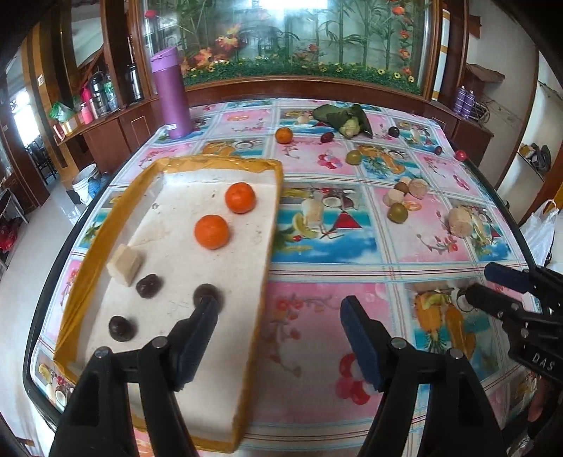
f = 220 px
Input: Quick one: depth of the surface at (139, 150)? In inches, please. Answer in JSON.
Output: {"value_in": 14.8}
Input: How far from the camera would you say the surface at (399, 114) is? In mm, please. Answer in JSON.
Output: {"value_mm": 440}
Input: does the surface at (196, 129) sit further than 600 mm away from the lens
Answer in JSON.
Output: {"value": false}
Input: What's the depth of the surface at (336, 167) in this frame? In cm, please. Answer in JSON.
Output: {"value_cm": 30.8}
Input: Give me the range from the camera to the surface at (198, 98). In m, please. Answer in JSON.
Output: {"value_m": 1.019}
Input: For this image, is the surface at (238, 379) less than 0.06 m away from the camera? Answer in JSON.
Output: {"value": false}
